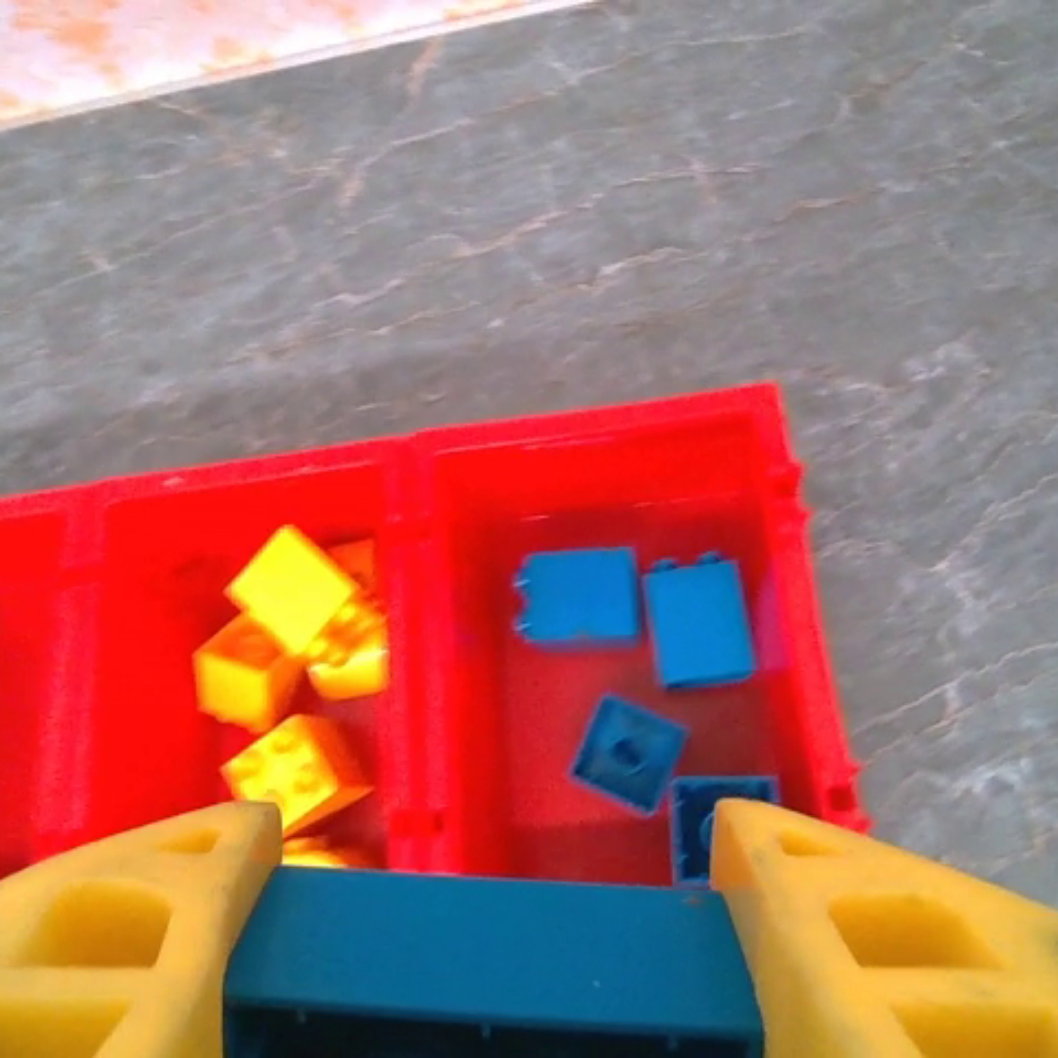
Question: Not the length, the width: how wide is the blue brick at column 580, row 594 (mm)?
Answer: About 39 millimetres across.

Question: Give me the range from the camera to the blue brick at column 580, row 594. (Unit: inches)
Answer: Close to 12.0 inches.

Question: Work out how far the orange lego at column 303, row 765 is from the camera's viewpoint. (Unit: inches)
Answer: The orange lego at column 303, row 765 sits about 11.9 inches away.

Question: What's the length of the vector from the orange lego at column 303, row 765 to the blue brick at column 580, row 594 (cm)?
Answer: ~11.5 centimetres

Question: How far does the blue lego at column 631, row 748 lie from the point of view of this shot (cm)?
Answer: Its depth is about 29.8 centimetres.

